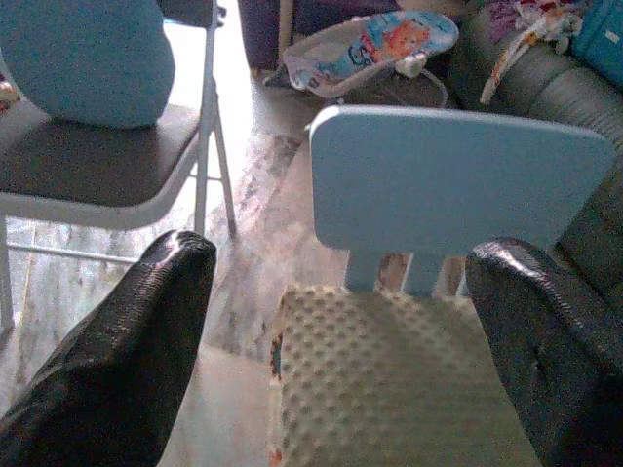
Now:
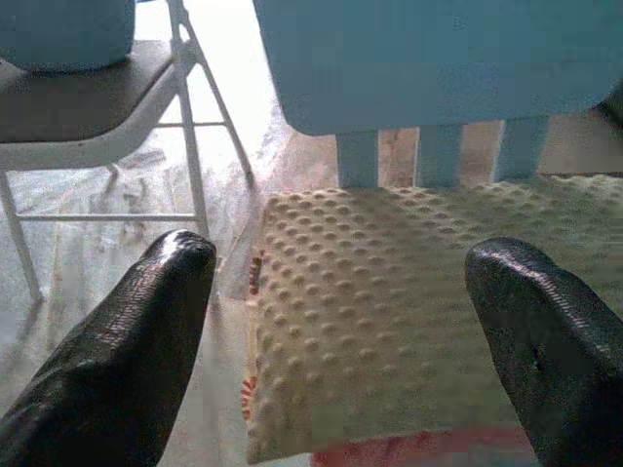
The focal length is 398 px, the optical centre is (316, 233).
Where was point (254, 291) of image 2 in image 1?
[273, 372]
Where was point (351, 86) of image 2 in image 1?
[372, 220]
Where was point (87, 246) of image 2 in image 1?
[64, 274]
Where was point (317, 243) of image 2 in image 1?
[331, 340]
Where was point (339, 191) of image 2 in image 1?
[345, 292]
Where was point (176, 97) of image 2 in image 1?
[196, 164]
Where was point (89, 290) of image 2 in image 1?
[63, 322]
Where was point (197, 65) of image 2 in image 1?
[212, 132]
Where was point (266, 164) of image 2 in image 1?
[248, 215]
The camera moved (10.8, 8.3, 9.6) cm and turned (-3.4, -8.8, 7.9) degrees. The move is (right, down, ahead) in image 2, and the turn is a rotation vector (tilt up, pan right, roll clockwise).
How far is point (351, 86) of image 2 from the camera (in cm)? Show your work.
In image 1: (372, 220)
Lens distortion: small
Without the rotation = (372, 220) rotated by (3.4, 8.8, -7.9) degrees = (432, 183)
Disparity in y = 183 - 86 = 97 px
Pixels from centre = 183 - 233 = -50 px
Depth = (focal length * move down - pixels from centre * move ahead) / disparity = (398 * 8.3 - (-50) * 9.6) / 97 = (3303.4 - (-480)) / 97 = 3783.4 / 97 = 39.0 cm
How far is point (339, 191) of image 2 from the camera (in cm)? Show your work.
In image 1: (345, 292)
Lens distortion: small
Without the rotation = (345, 292) rotated by (3.4, 8.8, -7.9) degrees = (413, 260)
Disparity in x = 413 - 339 = 74 px
Pixels from centre = 413 - 316 = 97 px
Depth = (focal length * move right - pixels from centre * move ahead) / disparity = (398 * 10.8 - 97 * 9.6) / 74 = (4298.4 - 931.2) / 74 = 3367.2 / 74 = 45.5 cm
